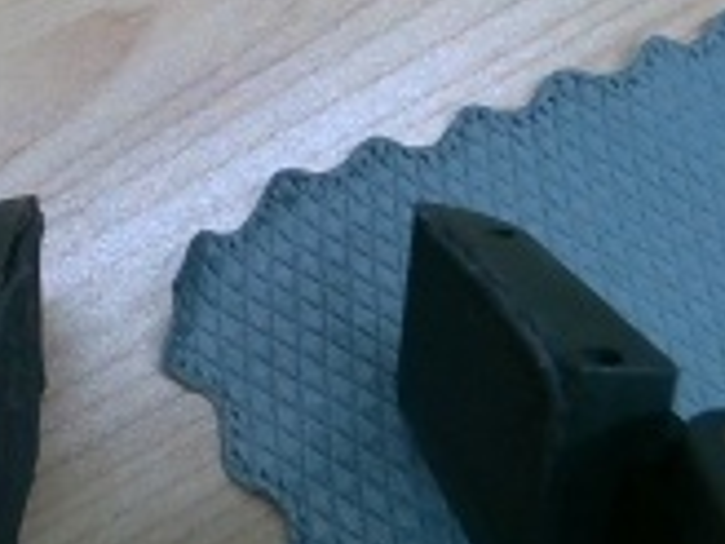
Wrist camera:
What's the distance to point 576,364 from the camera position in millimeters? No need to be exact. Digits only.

74

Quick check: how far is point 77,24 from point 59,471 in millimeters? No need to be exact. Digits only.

59

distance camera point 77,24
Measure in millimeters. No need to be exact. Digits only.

123

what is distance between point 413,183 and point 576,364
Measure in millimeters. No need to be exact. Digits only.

54

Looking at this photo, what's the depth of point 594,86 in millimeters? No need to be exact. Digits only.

136

